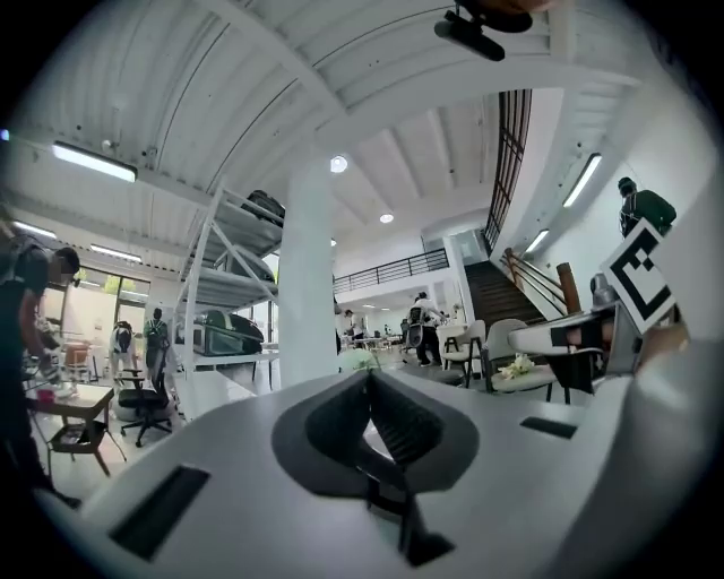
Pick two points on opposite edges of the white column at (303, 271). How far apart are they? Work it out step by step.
Real span ≈ 29.8 cm
Edge pixels: (279, 272), (330, 270)
Apparent span = sqrt((330 - 279)^2 + (272 - 270)^2) = 51 px
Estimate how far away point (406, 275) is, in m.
6.77
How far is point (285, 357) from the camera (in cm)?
79.3
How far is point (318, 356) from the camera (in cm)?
81.9
